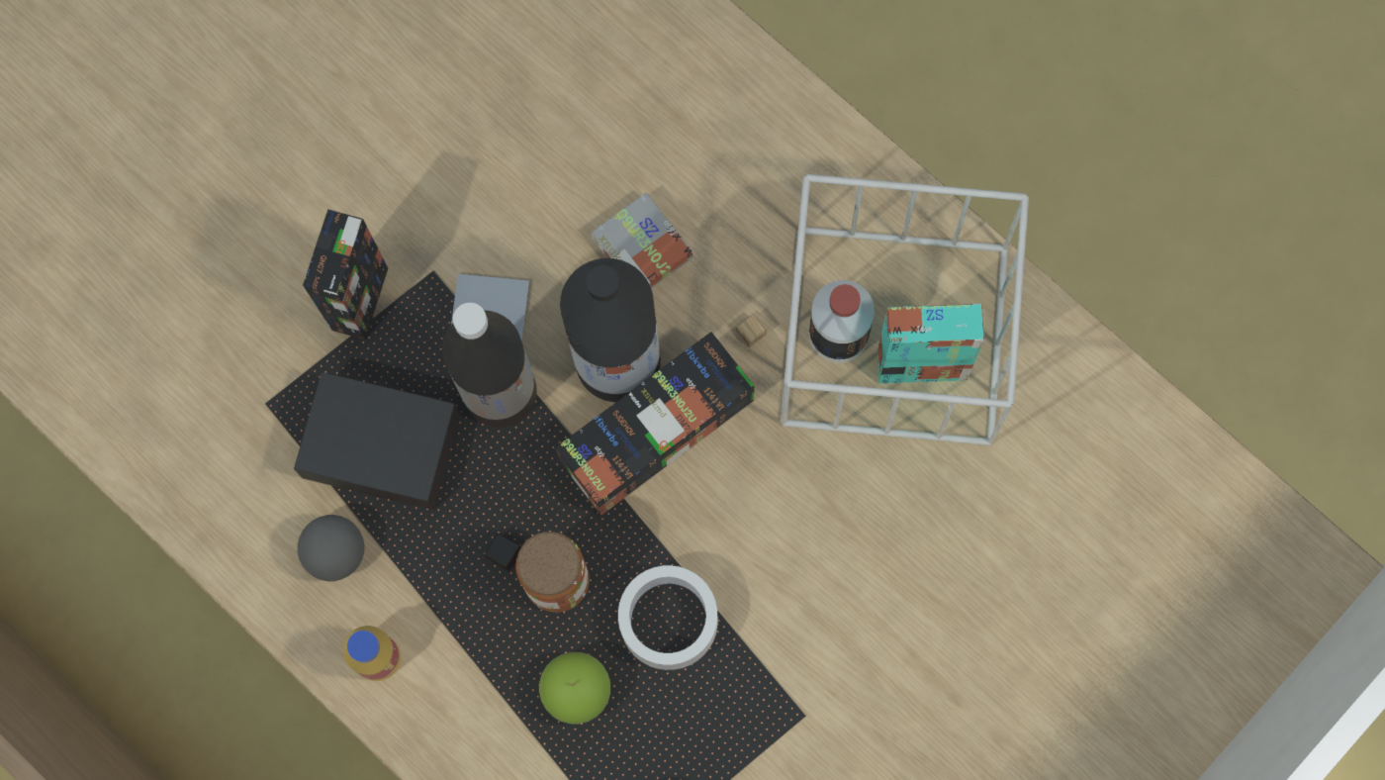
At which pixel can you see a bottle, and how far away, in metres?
(841, 321), 2.390 metres

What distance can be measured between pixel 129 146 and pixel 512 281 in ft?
1.43

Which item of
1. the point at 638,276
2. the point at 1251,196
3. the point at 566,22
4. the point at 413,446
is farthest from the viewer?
the point at 1251,196

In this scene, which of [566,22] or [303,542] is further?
[566,22]

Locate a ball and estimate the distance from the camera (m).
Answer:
(330,547), 2.401 m

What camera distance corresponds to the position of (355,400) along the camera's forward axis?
8.020 ft

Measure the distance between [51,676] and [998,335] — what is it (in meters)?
1.26

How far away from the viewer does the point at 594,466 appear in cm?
240.8

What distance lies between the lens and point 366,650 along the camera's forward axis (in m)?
2.34

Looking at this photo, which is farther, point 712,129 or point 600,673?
point 712,129

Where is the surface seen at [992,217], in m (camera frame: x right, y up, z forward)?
(0.391, 0.225, 3.165)

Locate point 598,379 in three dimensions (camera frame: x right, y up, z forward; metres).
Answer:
(-0.094, 0.010, 2.407)

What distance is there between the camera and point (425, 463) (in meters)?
2.43

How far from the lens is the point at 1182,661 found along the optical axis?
242.9cm

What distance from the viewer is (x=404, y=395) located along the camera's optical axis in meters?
2.44

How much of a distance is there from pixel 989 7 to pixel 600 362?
44.47 inches

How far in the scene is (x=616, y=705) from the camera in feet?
7.96

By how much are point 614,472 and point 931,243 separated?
1.364ft

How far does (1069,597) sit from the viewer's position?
2445mm
